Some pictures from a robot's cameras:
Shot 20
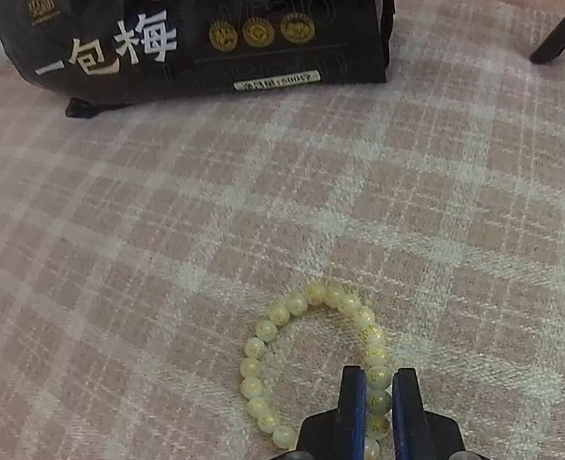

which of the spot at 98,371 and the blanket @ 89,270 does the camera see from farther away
blanket @ 89,270
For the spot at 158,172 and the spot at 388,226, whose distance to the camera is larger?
spot at 158,172
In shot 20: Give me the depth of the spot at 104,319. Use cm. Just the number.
17.7
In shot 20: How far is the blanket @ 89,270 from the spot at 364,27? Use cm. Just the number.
17.0
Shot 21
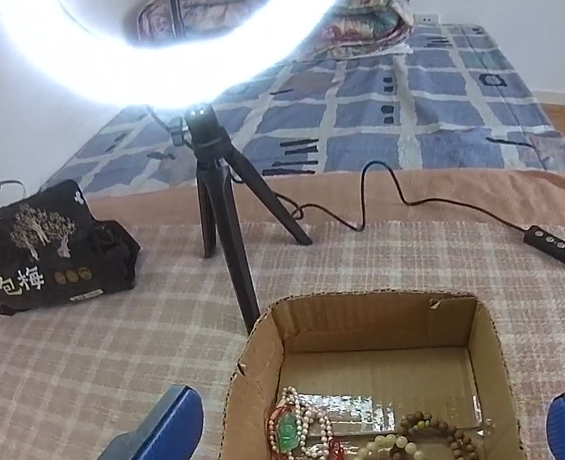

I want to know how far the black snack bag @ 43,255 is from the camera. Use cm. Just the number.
44.0
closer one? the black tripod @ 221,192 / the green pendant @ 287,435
green pendant
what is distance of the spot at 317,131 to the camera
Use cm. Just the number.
72.7
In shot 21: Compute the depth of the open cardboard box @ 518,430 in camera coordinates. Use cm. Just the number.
19.9
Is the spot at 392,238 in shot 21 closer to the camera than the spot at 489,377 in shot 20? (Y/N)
N
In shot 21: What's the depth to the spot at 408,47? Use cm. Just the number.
105.2
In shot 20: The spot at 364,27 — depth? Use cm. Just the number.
17.9
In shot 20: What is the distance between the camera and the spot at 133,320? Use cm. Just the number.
17.3
